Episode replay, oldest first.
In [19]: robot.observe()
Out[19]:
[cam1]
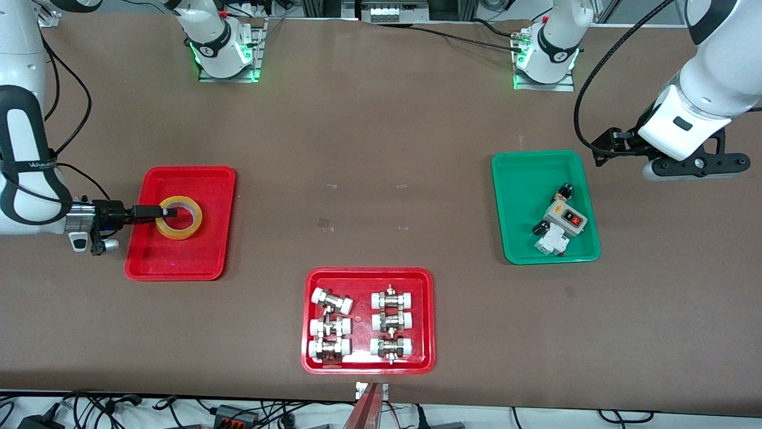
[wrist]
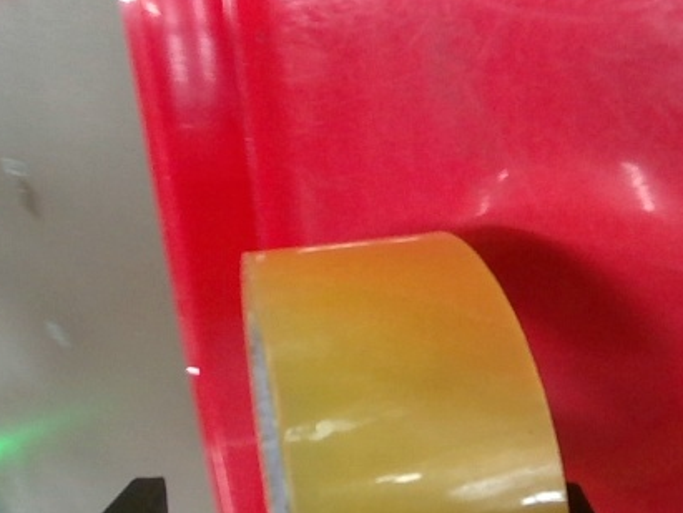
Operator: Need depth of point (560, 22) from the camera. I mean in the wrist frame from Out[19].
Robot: About 13.9 cm
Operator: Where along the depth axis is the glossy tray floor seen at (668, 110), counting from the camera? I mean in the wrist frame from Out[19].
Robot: About 12.6 cm
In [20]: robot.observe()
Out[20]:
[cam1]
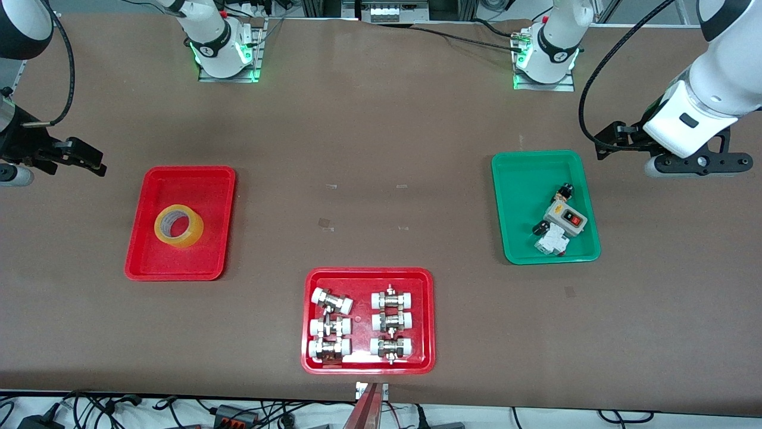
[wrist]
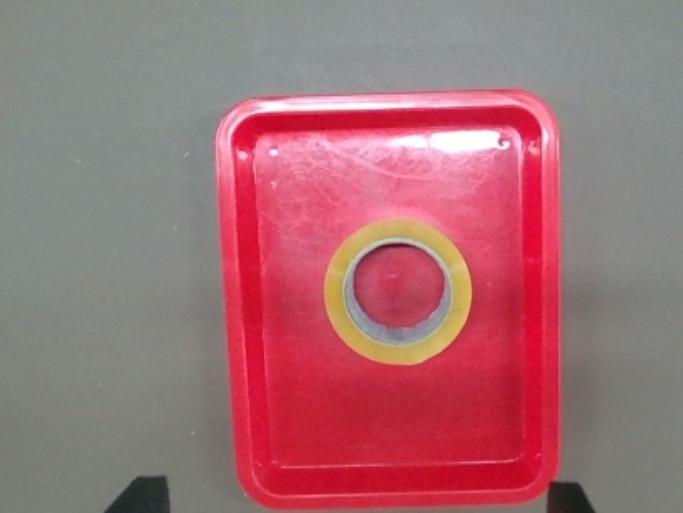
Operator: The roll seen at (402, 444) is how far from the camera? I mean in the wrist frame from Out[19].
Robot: About 11.2 cm
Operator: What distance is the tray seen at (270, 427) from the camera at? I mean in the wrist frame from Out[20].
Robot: About 55.4 cm
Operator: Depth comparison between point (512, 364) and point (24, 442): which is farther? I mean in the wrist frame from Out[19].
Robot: Point (24, 442)
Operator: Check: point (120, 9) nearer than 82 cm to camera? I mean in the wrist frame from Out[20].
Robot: Yes
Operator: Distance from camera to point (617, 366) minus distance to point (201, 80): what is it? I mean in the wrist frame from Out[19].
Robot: About -8.1 cm
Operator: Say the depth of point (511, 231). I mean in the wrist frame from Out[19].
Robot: About 16.5 cm
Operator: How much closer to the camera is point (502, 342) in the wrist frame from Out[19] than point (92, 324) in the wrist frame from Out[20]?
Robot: 44.1 cm
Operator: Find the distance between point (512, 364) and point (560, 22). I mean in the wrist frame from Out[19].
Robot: About 7.7 cm
